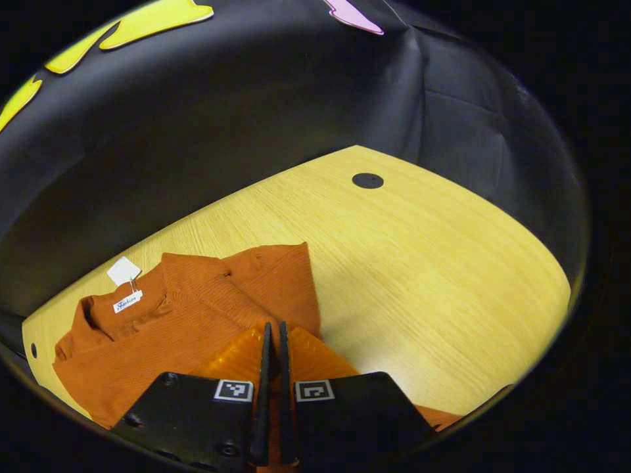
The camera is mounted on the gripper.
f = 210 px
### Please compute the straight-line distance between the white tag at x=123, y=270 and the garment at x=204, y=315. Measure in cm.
19.0

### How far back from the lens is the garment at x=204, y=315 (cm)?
17.0

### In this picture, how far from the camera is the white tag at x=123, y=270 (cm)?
21.5

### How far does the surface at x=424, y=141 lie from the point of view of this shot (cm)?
58.8

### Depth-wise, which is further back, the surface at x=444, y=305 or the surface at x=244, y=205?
surface at x=244, y=205

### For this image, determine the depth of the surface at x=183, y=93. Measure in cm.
16.2

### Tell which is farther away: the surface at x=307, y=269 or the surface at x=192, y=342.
surface at x=307, y=269

